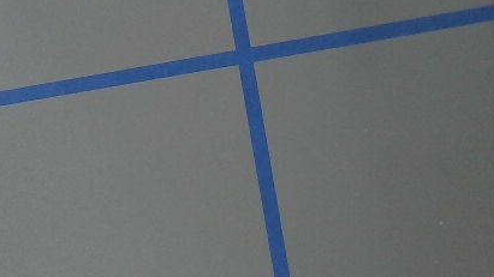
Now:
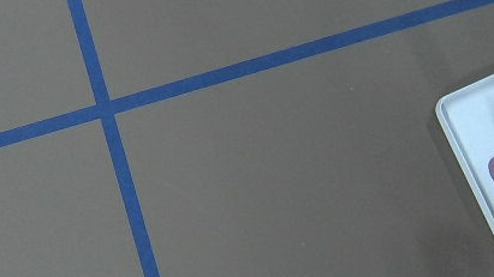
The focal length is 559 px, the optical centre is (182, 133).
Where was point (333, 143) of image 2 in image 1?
[485, 119]
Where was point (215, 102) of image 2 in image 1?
[363, 62]
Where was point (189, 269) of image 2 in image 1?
[314, 232]
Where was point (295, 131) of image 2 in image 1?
[445, 102]
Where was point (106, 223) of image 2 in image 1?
[233, 174]
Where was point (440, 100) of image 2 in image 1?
out of view
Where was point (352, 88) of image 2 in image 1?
out of view
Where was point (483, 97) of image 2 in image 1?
out of view
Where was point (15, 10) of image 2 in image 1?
out of view
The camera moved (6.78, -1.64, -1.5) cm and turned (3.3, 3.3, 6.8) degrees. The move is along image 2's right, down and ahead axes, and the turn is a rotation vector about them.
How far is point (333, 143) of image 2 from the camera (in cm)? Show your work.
In image 1: (485, 119)
Lens distortion: small
With the camera's turn undone = (485, 119) rotated by (-3.3, -3.3, -6.8) degrees = (442, 118)
Disparity in x = 442 - 333 = 109 px
Pixels from centre = 442 - 182 = 260 px
Depth = (focal length * move right - pixels from centre * move ahead) / disparity = (559 * 6.78 - 260 * (-1.5)) / 109 = (3790.02 - (-390)) / 109 = 4180.02 / 109 = 38.3 cm
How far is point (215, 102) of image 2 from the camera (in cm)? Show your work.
In image 1: (363, 62)
Lens distortion: small
With the camera's turn undone = (363, 62) rotated by (-3.3, -3.3, -6.8) degrees = (320, 77)
Disparity in x = 320 - 215 = 105 px
Pixels from centre = 320 - 182 = 138 px
Depth = (focal length * move right - pixels from centre * move ahead) / disparity = (559 * 6.78 - 138 * (-1.5)) / 105 = (3790.02 - (-207)) / 105 = 3997.02 / 105 = 38.1 cm
